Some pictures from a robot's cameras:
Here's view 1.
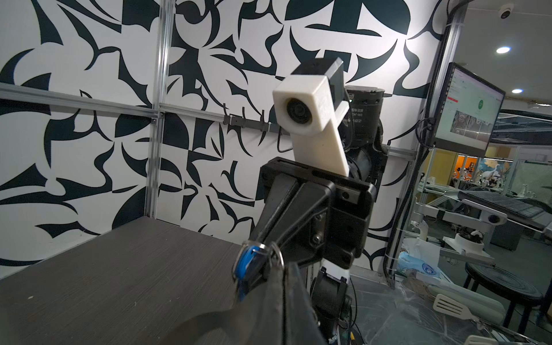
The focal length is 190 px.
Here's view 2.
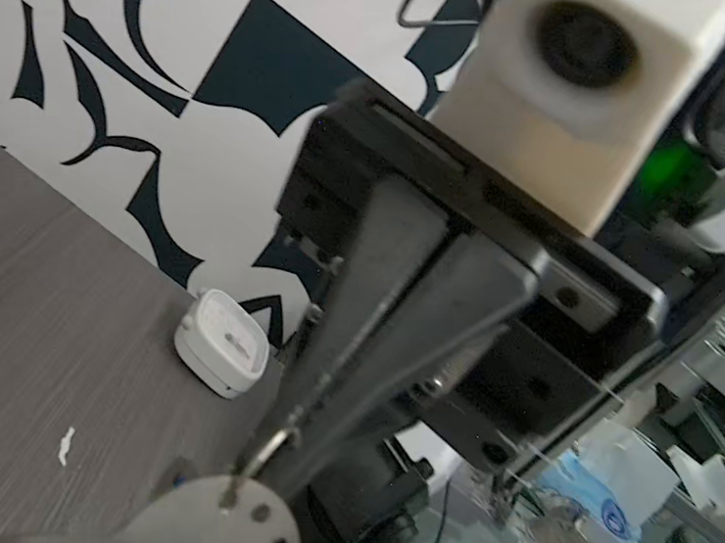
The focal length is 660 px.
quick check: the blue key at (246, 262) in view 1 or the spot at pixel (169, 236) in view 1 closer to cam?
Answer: the blue key at (246, 262) in view 1
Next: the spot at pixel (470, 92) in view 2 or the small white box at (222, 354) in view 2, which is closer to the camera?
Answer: the spot at pixel (470, 92) in view 2
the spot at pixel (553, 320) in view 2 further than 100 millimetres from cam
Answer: yes
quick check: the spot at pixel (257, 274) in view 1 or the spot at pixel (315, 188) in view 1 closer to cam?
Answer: the spot at pixel (257, 274) in view 1
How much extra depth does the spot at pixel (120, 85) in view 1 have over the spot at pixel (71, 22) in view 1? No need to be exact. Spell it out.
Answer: one hundred fifty-three millimetres
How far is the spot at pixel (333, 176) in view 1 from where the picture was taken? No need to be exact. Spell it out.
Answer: one hundred sixty-two millimetres
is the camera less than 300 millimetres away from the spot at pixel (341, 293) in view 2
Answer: yes
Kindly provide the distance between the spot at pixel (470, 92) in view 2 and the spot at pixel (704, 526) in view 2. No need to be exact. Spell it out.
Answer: one thousand three hundred eight millimetres
